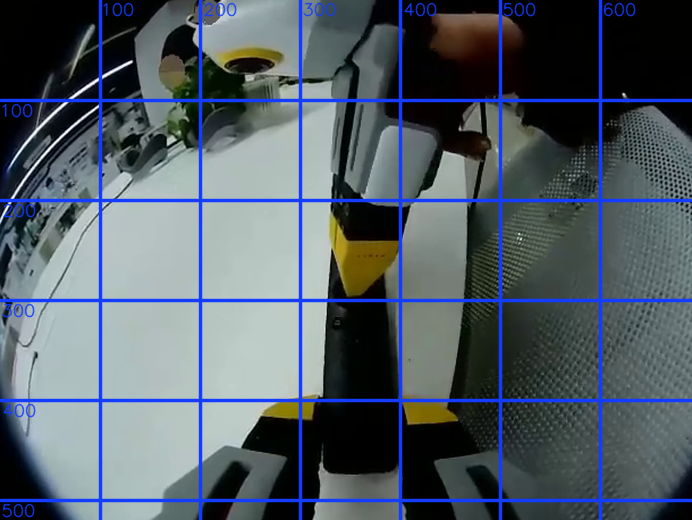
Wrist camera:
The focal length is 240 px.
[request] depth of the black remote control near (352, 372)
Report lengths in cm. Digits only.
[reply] 10.6
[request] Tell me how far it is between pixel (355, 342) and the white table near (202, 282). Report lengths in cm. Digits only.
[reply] 14.7
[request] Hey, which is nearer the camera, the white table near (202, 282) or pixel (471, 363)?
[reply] pixel (471, 363)
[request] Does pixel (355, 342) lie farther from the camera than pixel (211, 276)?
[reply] no
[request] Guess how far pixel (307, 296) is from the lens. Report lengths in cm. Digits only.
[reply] 16.5
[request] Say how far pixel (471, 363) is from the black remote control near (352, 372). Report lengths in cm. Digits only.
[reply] 8.0
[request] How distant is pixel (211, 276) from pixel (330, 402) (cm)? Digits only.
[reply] 15.0
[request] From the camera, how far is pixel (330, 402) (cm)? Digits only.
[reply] 9.8
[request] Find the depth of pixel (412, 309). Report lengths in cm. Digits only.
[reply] 15.3
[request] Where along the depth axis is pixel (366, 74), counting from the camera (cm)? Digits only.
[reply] 6.9
